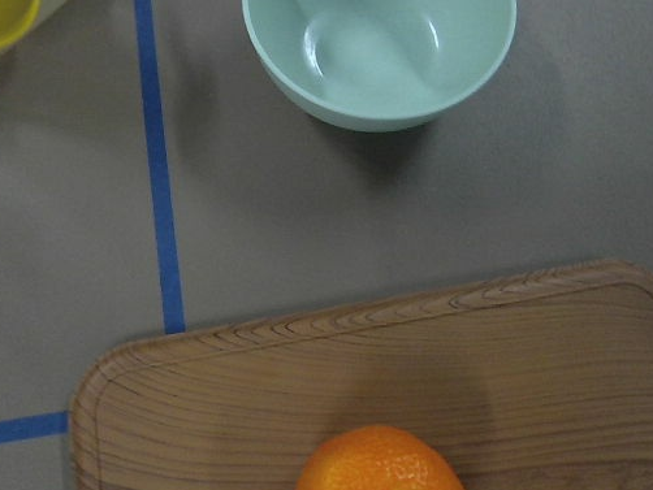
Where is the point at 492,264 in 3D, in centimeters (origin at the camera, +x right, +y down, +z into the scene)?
(7.7, 0.9, 28.6)

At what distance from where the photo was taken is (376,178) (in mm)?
293

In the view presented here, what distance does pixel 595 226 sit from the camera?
0.293m

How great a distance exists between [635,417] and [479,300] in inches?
3.19

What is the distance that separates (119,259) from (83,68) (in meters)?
0.096

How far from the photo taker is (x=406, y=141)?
29.9cm

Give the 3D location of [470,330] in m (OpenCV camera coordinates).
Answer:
(0.063, 0.038, 0.272)

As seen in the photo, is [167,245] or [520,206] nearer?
[167,245]

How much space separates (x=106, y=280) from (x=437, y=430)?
6.22 inches

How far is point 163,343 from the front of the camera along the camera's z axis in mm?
256

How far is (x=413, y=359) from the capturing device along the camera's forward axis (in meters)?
0.267

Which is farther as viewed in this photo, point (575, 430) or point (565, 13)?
point (565, 13)

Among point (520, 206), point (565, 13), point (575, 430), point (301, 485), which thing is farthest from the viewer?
point (565, 13)

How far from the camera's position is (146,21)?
29.2 centimetres

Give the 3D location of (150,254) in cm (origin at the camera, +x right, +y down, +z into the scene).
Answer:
(-7.9, 0.4, 26.9)

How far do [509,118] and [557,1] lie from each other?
0.072 metres

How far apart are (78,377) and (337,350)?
4.40 inches

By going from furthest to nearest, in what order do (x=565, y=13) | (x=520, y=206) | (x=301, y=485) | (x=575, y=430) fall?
(x=565, y=13) → (x=520, y=206) → (x=575, y=430) → (x=301, y=485)

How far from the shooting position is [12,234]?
26.5 centimetres

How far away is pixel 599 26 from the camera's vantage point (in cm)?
31.6

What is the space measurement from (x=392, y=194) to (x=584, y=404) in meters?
0.124

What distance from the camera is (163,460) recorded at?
249mm

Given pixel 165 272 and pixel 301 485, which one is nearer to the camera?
pixel 301 485
